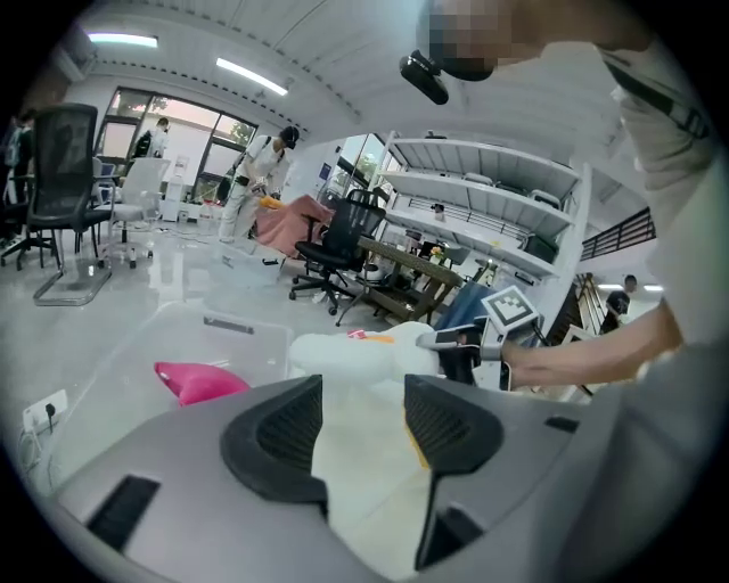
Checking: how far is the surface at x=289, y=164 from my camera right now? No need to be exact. 3.5 m
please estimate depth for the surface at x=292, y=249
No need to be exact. 1.6 m
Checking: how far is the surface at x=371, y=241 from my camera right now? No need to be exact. 1.0 m
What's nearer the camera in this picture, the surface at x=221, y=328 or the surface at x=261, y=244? The surface at x=221, y=328
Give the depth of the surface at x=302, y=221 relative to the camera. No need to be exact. 1.5 m
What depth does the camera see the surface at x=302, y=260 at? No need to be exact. 2.7 m
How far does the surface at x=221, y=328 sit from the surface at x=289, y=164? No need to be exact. 4.5 m
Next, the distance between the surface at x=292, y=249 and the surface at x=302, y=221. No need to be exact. 0.3 m
